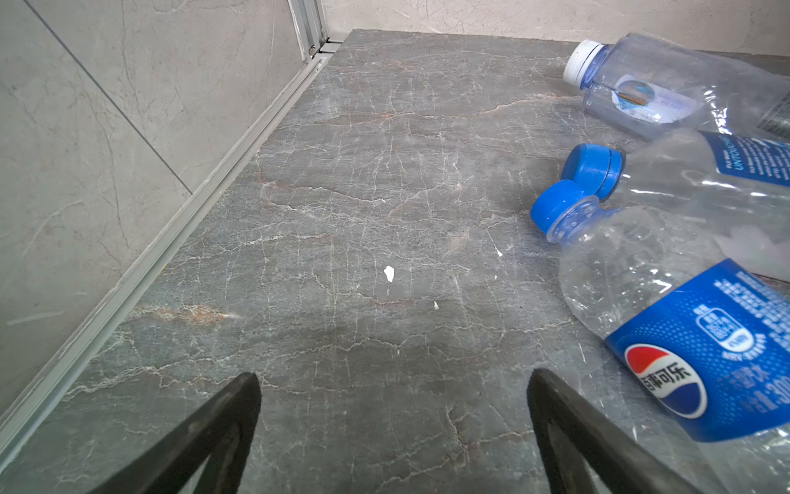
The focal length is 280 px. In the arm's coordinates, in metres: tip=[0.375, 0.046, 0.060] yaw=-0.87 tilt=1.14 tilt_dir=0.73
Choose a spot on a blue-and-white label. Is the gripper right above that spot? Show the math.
Blue-and-white label: at (703, 347)
Going straight down, the gripper lands at: (398, 415)
Error right in the picture ≈ 0.116 m
Error up in the picture ≈ 0.013 m
Picture right, in the arm's axes = (cos(yaw), sin(yaw)) = (cos(-0.87), sin(-0.87)) = (0.645, -0.764)
Picture up, in the arm's axes = (-sin(yaw), cos(yaw)) = (0.764, 0.645)
Move = error right * picture right + error up * picture up = 0.116 * (0.645, -0.764) + 0.013 * (0.764, 0.645) = (0.085, -0.080) m
Target = tip + move = (0.375, 0.046) + (0.085, -0.080) = (0.460, -0.034) m
Distance to move = sqrt(0.085^2 + (-0.080)^2) = 0.117 m
Lined up (within 0.02 m)? 0.117 >= 0.02, so no
